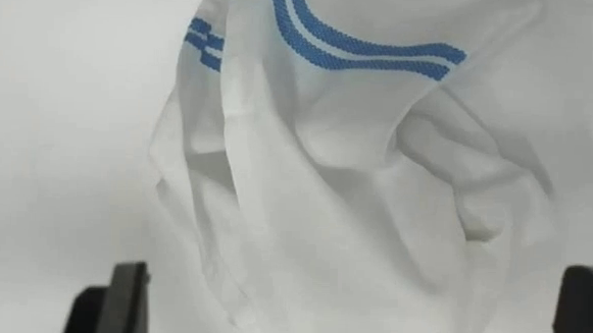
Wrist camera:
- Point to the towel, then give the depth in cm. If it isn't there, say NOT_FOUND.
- <340, 184>, 39.2cm
